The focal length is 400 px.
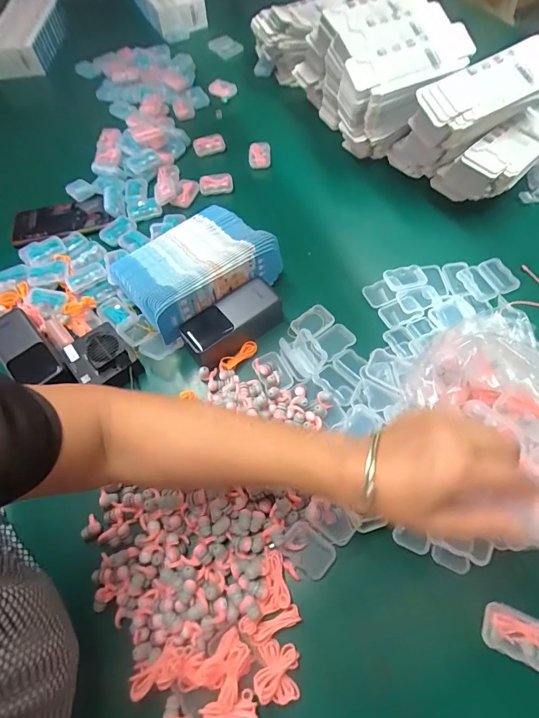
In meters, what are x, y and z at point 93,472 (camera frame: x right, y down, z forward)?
(-0.132, 0.085, 0.296)

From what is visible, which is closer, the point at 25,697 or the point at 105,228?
the point at 25,697

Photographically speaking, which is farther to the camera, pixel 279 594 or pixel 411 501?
pixel 279 594

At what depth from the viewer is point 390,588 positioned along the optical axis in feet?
1.686

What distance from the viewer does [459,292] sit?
547mm

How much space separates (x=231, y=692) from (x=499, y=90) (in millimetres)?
764

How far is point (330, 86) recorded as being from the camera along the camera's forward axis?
0.678 meters

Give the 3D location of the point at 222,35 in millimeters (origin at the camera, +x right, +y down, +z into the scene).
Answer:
(-122, -849, 1037)

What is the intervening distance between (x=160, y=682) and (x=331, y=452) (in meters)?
0.267

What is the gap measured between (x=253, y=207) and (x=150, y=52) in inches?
26.17

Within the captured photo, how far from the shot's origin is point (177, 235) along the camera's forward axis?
56.2 cm

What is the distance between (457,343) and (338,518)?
8.31 inches

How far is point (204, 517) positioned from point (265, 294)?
275 mm

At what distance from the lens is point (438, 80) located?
0.554 meters

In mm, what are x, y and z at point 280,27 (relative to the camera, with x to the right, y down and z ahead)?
(21, -637, 759)

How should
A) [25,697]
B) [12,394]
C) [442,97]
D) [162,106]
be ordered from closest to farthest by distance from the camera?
[12,394] < [25,697] < [442,97] < [162,106]

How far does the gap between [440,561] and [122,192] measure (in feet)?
2.403

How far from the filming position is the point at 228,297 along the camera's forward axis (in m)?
0.510

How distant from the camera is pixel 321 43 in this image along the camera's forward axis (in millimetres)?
637

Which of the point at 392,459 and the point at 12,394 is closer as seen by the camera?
the point at 12,394

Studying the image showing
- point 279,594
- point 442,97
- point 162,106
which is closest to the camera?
point 279,594

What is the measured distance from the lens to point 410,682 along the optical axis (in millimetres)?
466

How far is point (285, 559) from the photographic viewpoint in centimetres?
38.7
